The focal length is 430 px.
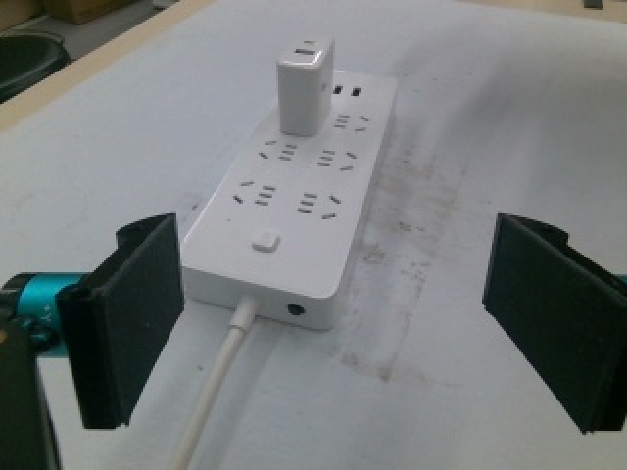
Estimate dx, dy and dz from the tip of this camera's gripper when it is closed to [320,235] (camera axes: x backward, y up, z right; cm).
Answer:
(-11.1, 0.7, -0.1)

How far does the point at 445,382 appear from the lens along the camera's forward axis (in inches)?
7.93

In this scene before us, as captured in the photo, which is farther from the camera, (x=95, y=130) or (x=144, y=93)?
(x=144, y=93)

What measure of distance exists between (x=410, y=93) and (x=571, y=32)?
0.721ft

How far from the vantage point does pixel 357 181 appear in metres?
0.26

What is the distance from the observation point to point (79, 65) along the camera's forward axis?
1.424 feet

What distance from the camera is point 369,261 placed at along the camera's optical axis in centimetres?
25.1

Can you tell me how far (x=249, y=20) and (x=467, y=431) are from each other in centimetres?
47.6

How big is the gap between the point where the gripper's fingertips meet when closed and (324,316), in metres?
0.10

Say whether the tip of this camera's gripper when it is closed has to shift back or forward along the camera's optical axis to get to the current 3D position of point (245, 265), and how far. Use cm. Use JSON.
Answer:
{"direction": "forward", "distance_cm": 9.8}

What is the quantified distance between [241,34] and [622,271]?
41.6cm

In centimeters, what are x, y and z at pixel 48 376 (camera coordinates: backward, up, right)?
(-20.4, -7.0, -13.1)

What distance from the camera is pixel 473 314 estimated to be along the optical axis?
22.6cm

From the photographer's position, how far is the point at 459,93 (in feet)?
1.23

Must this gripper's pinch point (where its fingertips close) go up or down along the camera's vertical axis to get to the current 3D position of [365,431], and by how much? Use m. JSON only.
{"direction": "down", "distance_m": 0.079}

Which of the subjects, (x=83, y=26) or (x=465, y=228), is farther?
(x=83, y=26)

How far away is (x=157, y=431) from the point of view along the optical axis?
186 millimetres

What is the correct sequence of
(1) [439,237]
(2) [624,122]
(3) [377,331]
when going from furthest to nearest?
(2) [624,122] > (1) [439,237] > (3) [377,331]

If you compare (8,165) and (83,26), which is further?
(83,26)

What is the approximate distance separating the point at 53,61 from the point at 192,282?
3.222ft

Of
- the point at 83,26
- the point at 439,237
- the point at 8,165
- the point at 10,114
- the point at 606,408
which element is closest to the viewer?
the point at 606,408

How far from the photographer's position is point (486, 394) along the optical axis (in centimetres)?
19.8

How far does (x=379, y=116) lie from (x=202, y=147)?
13.6 centimetres

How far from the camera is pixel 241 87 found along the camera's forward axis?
390 millimetres

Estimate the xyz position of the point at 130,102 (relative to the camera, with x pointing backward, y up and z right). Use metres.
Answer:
(-0.376, 0.119, -0.165)

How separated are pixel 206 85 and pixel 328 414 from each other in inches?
12.49

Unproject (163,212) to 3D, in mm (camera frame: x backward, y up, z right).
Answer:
(-281, 15, -101)
